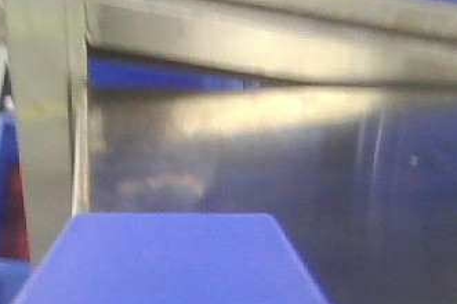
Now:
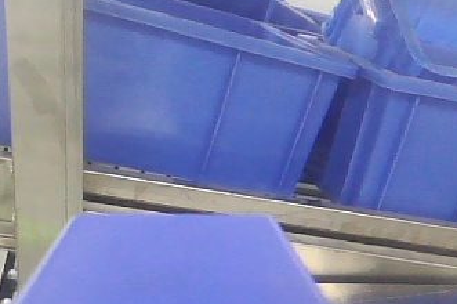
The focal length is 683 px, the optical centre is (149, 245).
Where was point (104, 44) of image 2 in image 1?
out of view
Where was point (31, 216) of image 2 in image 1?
out of view
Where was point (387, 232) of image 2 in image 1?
[449, 29]
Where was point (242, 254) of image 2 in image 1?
moved
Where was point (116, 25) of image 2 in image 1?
out of view
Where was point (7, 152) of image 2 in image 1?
out of view
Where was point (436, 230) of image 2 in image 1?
out of view
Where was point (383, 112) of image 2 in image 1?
out of view
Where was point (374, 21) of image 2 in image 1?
out of view
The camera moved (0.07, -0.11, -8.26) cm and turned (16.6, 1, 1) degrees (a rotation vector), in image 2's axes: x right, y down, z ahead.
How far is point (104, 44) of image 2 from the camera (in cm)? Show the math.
Same point in image 1: out of view, so can't triangulate
Depth ≈ 69.1 cm
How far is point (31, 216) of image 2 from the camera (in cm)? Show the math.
Same point in image 1: out of view, so can't triangulate
Depth ≈ 62.4 cm
